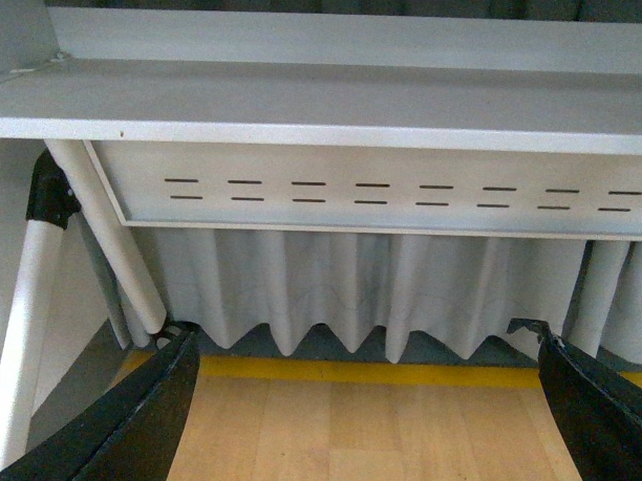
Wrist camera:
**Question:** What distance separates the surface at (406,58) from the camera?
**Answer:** 58.8cm

